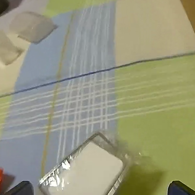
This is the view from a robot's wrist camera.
the spot at 56,3 z distance from camera: 0.471m.
distance camera to the spot at 153,139: 0.214m.
the spot at 127,1 z distance from camera: 0.388m.
the spot at 117,87 camera depth: 0.269m.
the spot at 152,191 camera range: 0.183m.
distance from camera to the spot at 101,72: 0.293m.
the spot at 127,1–the spot at 153,139 distance: 0.264m.
the spot at 146,125 depth estimate: 0.226m.
